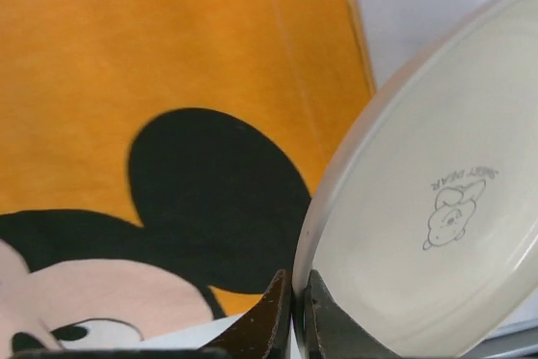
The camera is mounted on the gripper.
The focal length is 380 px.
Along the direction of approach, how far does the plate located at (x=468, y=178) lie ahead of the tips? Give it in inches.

1.9 inches

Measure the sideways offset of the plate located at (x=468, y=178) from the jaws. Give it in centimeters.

7.8 centimeters right

